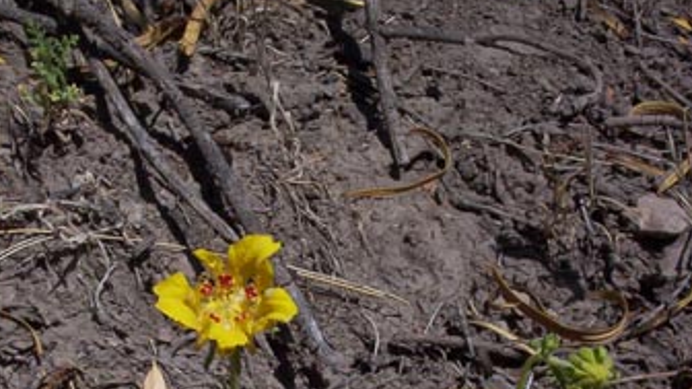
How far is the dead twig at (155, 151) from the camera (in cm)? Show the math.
Opposite edges: (88, 59), (232, 241)
True size ≈ 12.7 cm
Size in pixels = √((232 - 88)² + (241 - 59)²) = 232 px
Focal length ≈ 1160 px
Distance = focal length × true size / size in pixels = 1160 × 12.7 / 232 = 63.5 cm
